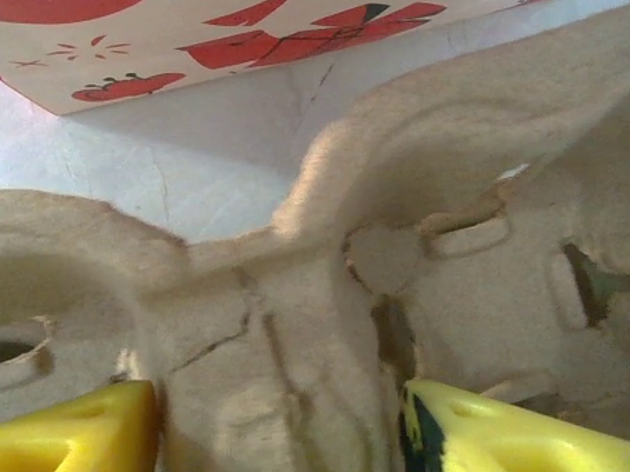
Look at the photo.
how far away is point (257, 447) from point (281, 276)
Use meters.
Roughly 0.025 m in a straight line.

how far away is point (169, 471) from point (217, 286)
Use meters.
Roughly 0.030 m in a straight line.

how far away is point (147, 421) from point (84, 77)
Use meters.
Roughly 0.109 m in a straight line.

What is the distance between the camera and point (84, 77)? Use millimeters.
That's 154 mm.

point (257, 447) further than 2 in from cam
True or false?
True.

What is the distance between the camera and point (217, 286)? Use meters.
It's 0.083 m away.

